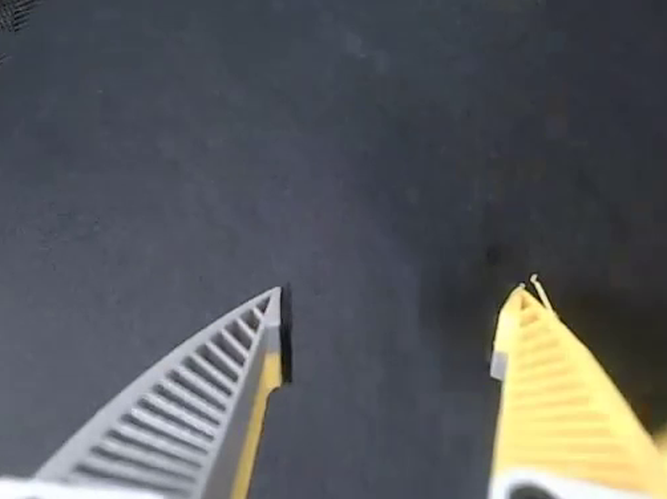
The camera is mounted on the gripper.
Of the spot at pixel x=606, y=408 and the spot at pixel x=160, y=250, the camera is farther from the spot at pixel x=160, y=250.
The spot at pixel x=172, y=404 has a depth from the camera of nine centimetres.
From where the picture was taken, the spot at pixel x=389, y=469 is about fourteen centimetres away.
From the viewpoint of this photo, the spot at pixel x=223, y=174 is sixteen centimetres away.
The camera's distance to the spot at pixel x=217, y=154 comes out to sixteen centimetres.
